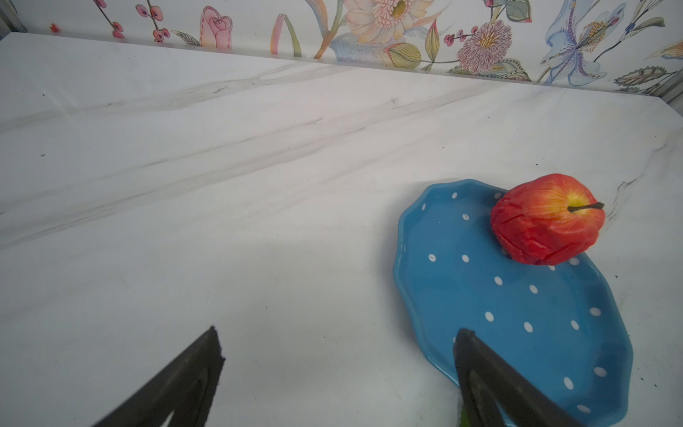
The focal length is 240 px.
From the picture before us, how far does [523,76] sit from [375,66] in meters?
0.303

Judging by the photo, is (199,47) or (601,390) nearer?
(601,390)

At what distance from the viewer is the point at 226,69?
1.081 ft

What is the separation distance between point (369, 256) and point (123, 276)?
0.637ft

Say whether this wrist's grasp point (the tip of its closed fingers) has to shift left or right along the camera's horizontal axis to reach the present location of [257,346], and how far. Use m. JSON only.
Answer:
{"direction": "left", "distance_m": 0.058}

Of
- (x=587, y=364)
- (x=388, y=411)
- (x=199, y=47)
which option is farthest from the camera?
(x=199, y=47)

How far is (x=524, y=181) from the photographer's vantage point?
0.986 ft

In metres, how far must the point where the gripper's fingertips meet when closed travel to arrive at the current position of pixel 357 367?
0.097

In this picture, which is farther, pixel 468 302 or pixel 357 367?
pixel 468 302

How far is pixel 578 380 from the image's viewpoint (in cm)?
18.0

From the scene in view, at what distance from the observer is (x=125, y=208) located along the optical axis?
209 mm

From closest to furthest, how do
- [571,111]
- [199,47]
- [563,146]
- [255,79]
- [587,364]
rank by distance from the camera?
[587,364] < [255,79] < [563,146] < [199,47] < [571,111]

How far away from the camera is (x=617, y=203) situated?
307mm

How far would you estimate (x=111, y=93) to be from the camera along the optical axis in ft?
0.907

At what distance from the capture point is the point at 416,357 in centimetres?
18.1

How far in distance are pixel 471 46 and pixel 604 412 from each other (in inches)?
18.42

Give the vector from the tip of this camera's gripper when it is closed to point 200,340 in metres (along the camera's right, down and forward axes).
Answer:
(-0.050, -0.006, -0.010)

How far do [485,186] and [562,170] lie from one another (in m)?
0.169

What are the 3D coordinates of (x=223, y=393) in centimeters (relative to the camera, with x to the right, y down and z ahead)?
(-7.4, 11.3, 15.5)

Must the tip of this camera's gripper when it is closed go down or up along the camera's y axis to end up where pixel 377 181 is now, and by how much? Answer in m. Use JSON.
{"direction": "up", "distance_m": 0.078}

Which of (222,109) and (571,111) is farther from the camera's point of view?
(571,111)

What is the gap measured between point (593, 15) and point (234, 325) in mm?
665

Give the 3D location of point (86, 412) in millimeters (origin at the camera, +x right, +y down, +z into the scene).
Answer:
(-149, 114, 142)

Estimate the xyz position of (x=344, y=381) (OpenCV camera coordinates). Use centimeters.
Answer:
(0.5, 11.3, 16.7)

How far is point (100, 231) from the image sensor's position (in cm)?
19.6

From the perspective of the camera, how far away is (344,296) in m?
0.196

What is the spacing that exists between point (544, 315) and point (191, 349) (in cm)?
25.9
